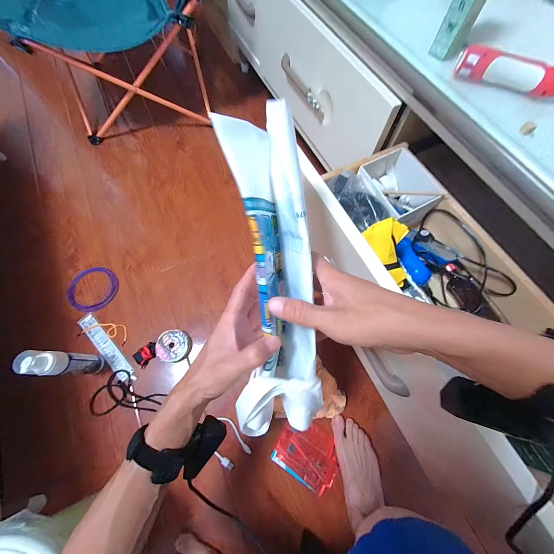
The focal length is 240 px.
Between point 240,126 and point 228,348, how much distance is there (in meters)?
0.22

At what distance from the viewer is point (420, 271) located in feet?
1.41

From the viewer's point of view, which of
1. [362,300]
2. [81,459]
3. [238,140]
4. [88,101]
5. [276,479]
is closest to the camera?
[362,300]

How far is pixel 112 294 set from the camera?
0.68 meters

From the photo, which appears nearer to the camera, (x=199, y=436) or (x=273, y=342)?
(x=273, y=342)

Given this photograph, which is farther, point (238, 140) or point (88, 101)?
point (88, 101)

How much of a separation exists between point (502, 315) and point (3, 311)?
40.67 inches

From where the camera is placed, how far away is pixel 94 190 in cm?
82.0

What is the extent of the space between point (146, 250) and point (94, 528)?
0.63 metres

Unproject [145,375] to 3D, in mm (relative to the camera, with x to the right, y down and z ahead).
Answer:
(-331, 248, 599)

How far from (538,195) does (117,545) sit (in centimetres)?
60.0

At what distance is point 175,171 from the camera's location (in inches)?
32.78

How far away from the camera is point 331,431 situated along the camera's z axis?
55.5 cm

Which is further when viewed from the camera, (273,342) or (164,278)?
(164,278)

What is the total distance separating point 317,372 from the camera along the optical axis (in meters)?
0.58

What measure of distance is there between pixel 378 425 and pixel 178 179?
93.8 cm

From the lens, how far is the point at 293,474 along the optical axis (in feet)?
1.70

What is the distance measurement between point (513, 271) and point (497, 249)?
4.1 centimetres

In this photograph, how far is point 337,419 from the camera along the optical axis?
55.6 centimetres

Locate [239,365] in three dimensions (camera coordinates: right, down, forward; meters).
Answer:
(-0.035, 0.084, 0.228)

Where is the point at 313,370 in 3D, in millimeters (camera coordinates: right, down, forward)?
(39, 101, 257)

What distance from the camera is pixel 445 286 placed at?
17.24 inches

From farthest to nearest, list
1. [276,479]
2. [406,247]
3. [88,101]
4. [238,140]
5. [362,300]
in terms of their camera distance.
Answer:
[88,101] > [276,479] > [406,247] > [238,140] > [362,300]
